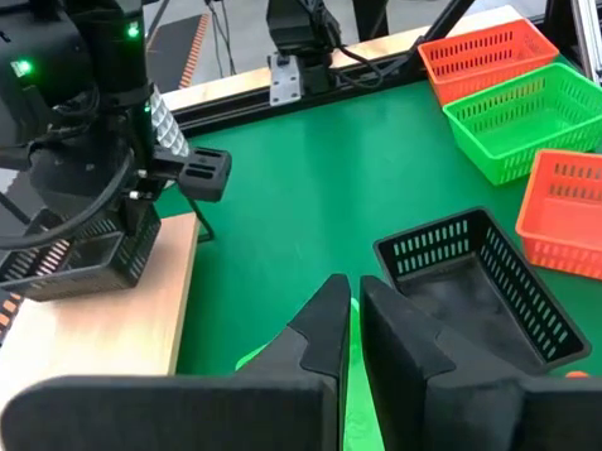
Which side would I find the shelf board near (100, 364) on relative to my fingers, left or right?
[a] left
[b] right
Answer: [a] left
Which way, up or down in its own camera frame, should the end effector shift to point directly at the shelf board near (100, 364)?
[a] down
[b] up
Answer: [a] down
would 50 cm of forward travel leave the gripper short of the shelf board near (100, 364)
[a] No
[b] Yes
Answer: [a] No
